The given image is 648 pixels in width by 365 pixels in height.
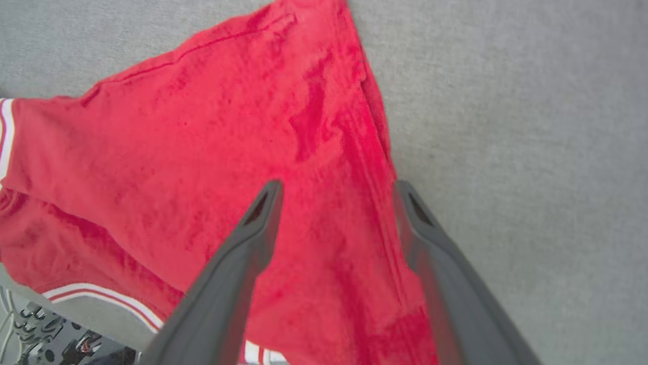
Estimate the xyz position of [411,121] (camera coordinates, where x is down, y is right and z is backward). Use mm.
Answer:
(-41, 58, -184)

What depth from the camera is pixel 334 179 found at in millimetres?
184

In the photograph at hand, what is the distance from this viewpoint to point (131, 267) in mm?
224

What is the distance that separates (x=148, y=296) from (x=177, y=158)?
11.3cm

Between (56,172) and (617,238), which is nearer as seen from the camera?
(617,238)

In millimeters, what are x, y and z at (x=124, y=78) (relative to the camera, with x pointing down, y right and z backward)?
(-81, -157, -215)

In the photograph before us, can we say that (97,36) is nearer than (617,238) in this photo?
No

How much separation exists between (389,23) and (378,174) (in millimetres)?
104

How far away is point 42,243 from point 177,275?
0.14m

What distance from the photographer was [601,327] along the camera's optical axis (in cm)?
17.5

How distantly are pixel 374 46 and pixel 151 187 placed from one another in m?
0.19

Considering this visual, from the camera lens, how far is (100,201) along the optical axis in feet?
0.69

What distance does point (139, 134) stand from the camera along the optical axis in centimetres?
21.1

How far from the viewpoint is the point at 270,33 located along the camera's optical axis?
193 millimetres

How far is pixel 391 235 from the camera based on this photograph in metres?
0.18

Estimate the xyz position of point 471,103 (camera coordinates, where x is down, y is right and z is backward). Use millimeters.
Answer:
(-52, 97, -178)

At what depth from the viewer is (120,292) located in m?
0.23

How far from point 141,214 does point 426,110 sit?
0.22m

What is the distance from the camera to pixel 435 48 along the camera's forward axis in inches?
7.09

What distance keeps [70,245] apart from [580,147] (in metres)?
0.39
